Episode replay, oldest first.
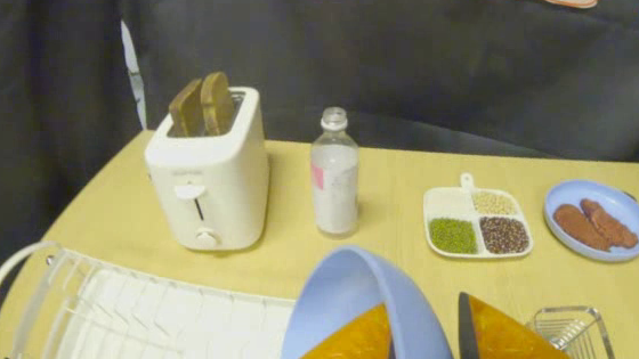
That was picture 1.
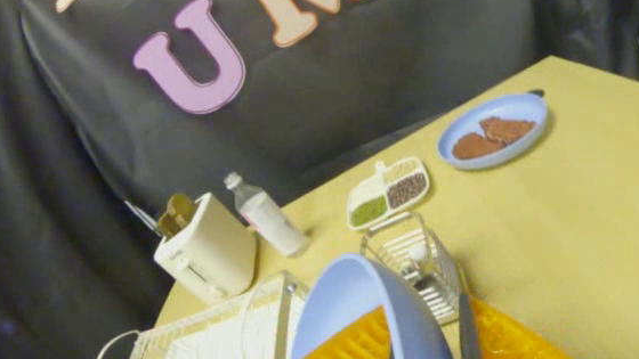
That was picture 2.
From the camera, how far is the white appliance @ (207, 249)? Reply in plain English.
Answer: About 25.2 in from the camera.
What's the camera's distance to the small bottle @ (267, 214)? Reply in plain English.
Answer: About 25.0 in from the camera.
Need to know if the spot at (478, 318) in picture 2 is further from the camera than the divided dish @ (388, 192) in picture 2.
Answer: no
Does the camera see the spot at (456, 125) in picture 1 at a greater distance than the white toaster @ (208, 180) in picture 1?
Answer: yes
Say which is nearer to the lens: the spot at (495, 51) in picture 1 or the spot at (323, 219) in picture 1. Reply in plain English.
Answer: the spot at (323, 219) in picture 1
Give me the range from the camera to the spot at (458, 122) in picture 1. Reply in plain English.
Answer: Its depth is about 32.5 in.
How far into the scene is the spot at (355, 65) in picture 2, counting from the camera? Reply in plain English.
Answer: That's 35.6 in.
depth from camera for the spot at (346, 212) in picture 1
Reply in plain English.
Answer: That's 19.6 in.
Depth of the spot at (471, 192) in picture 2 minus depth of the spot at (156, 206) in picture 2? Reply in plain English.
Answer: I'd say -26.3 in.
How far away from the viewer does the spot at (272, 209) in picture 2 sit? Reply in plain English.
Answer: The spot at (272, 209) in picture 2 sits about 25.2 in away.
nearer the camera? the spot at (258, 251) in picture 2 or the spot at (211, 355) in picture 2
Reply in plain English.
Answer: It's the spot at (211, 355) in picture 2.
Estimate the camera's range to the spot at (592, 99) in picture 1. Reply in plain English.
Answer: 26.3 in.
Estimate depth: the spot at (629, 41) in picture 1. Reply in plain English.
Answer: Maybe 22.1 in.
